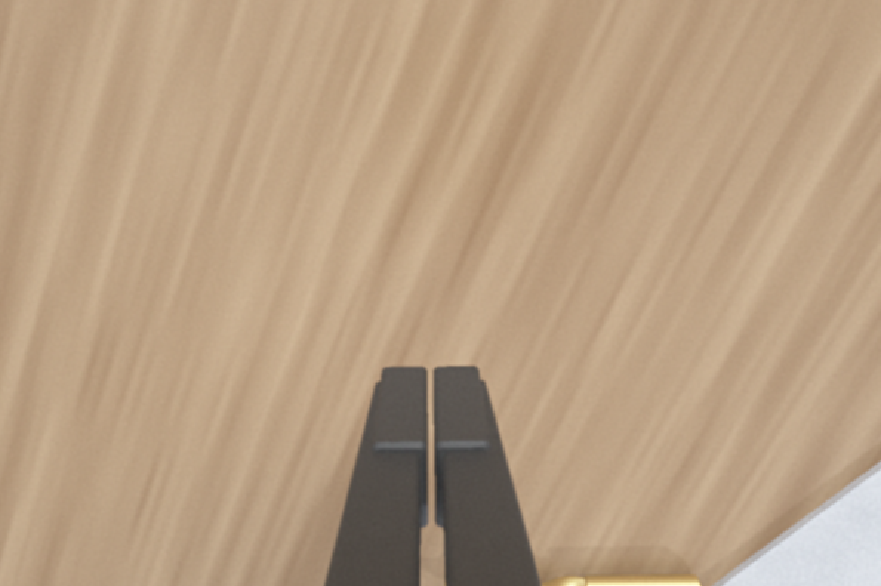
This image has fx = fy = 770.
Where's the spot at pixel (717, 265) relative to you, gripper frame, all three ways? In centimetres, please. 6.0 to the right, 0.0 up and 5.6 forward
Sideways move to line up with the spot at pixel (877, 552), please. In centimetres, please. 10.5 to the right
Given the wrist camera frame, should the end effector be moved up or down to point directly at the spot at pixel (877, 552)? down
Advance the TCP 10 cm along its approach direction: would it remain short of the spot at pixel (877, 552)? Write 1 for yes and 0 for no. 0
